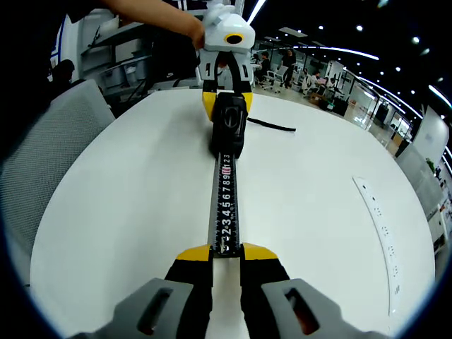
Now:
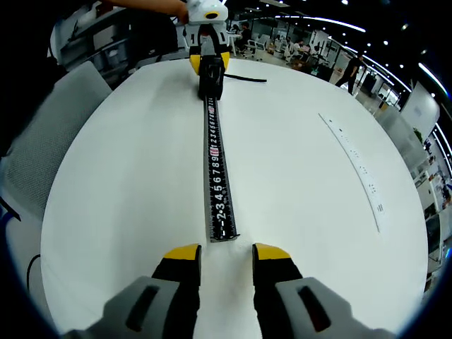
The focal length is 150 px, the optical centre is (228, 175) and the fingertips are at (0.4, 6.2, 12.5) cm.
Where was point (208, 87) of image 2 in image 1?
[224, 140]
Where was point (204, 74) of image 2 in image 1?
[219, 120]
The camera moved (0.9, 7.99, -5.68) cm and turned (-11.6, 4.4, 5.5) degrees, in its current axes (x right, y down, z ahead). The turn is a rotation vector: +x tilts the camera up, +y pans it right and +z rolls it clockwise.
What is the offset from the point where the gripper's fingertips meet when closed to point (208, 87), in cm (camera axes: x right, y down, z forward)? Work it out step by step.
Match in image 1: (224, 140)
Lens distortion: too large to triangulate
Depth ≈ 24.0 cm
Right of the camera ≈ -3.6 cm
Down from the camera ≈ -16.0 cm
From the fingertips = (right, down, depth) - fingertips = (-3.6, -16.0, 24.0) - (0.4, 6.2, 12.5) = (-4.0, -22.2, 11.5) cm
Is that point where the fingertips would close? no
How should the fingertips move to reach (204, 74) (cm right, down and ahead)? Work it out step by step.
Match in image 1: (219, 120)
Lens distortion: too large to triangulate
Depth ≈ 22.6 cm
Right of the camera ≈ -4.3 cm
Down from the camera ≈ -18.3 cm
From the fingertips = (right, down, depth) - fingertips = (-4.3, -18.3, 22.6) - (0.4, 6.2, 12.5) = (-4.7, -24.5, 10.1) cm
Is that point where the fingertips would close? no
